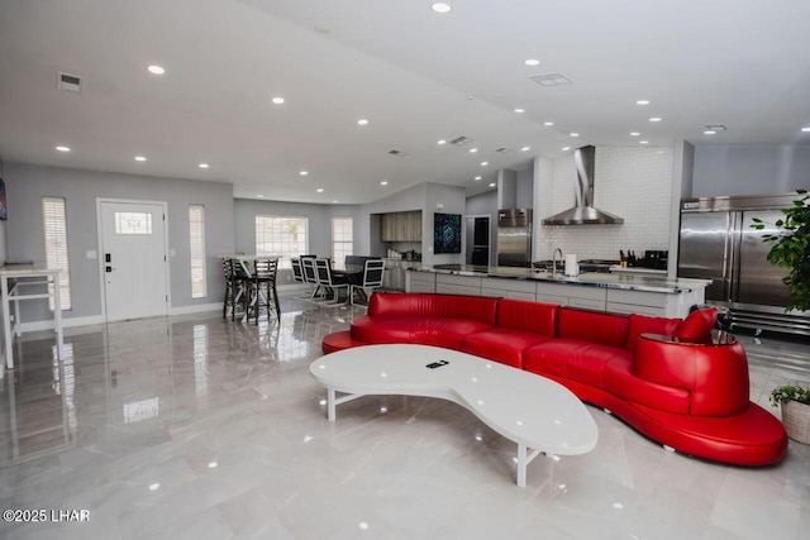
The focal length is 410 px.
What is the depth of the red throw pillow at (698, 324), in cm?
282.8
